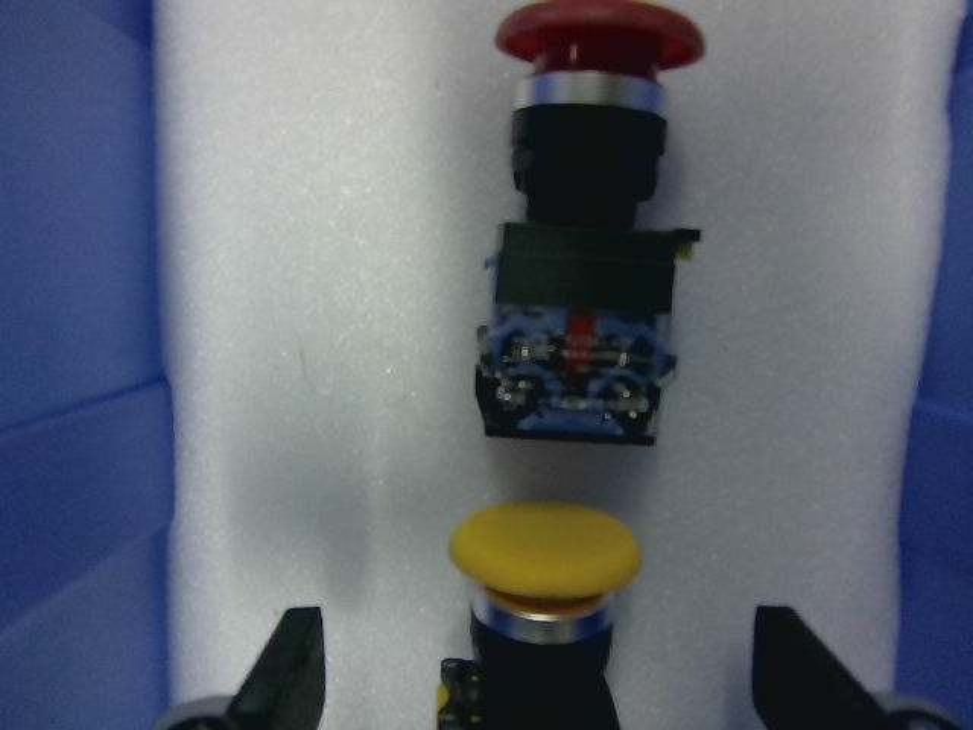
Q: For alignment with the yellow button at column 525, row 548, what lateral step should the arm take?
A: 0.005 meters left.
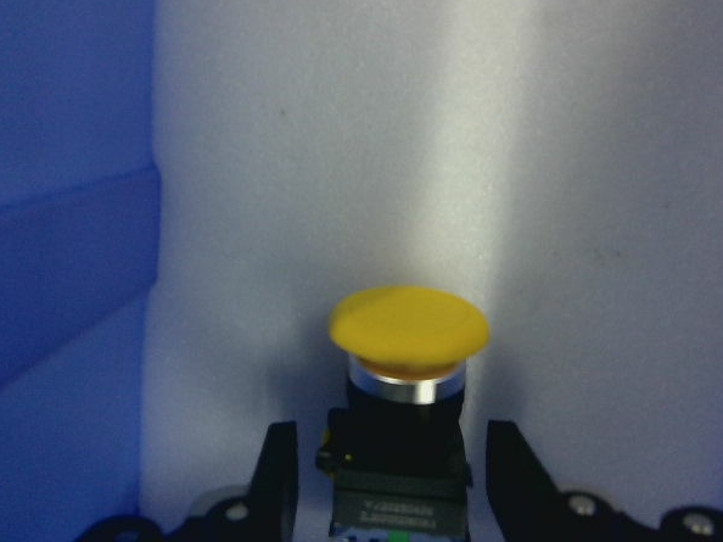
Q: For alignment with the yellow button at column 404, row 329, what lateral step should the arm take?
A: 0.002 meters right.
